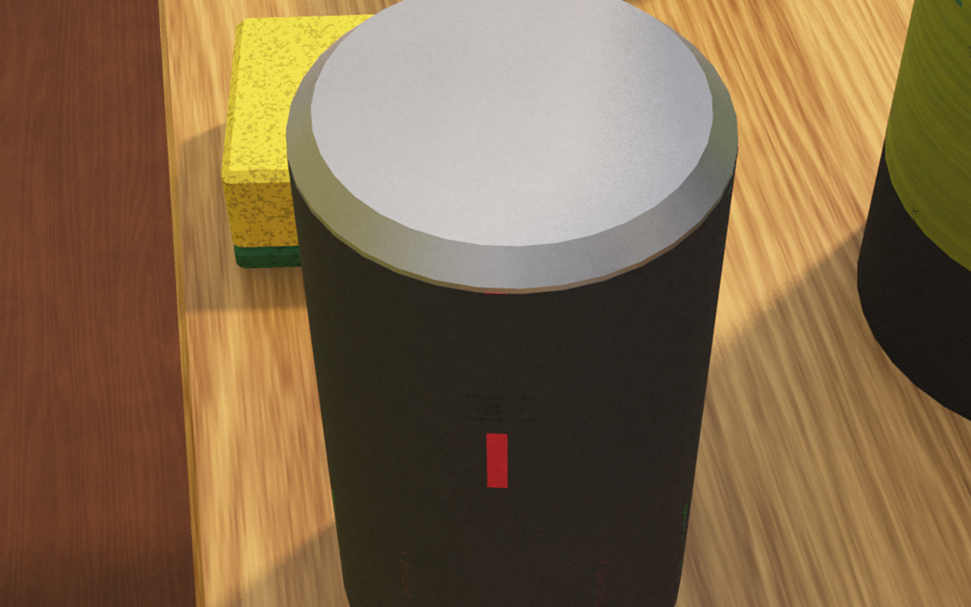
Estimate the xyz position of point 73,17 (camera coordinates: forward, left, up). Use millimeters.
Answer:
(1687, 407, 283)

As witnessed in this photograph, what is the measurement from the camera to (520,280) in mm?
228

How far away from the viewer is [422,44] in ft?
0.839

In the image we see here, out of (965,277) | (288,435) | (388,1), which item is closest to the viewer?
(965,277)

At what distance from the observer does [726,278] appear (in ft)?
1.277

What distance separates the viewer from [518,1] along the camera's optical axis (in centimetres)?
26.2

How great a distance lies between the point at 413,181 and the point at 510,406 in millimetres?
36

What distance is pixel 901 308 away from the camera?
361 mm

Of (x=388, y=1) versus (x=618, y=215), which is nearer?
(x=618, y=215)

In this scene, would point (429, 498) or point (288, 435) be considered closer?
point (429, 498)

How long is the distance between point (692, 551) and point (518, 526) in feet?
0.266

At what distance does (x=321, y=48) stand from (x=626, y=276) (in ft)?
0.610

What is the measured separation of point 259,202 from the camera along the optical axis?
376 mm

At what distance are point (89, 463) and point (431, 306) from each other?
1.132 m

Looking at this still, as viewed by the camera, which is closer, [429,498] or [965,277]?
[429,498]

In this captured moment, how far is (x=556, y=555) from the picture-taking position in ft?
0.904

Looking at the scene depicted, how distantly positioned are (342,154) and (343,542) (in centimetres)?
9.3

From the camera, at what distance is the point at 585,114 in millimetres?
245

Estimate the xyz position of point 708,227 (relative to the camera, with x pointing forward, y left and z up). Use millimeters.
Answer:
(240, -31, 11)

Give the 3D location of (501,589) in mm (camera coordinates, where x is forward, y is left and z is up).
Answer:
(282, -3, -47)

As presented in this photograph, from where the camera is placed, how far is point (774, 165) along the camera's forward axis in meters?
0.414

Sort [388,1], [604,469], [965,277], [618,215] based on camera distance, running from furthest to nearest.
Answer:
[388,1] → [965,277] → [604,469] → [618,215]

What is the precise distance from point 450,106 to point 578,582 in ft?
0.282
